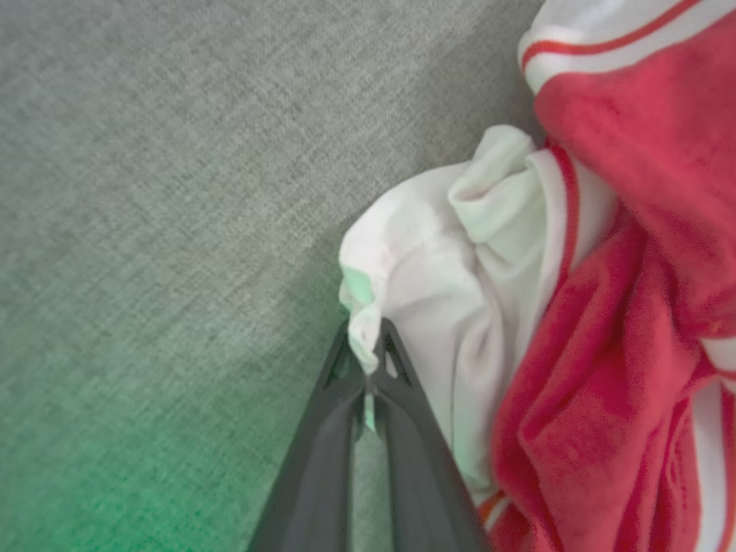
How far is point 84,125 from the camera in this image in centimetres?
7.8

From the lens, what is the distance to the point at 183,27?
0.088m

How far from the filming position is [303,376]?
9.7 cm

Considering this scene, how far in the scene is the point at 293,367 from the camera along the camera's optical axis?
96mm

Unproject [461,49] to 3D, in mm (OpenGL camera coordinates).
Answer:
(30, 73, -117)

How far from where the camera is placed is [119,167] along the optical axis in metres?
0.081

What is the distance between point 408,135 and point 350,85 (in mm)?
21

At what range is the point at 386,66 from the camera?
10.7cm

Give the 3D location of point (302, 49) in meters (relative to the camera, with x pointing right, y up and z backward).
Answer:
(-0.017, 0.060, -0.097)

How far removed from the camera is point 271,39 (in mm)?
95

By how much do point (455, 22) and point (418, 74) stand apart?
0.024 m

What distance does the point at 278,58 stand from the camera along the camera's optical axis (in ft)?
0.307
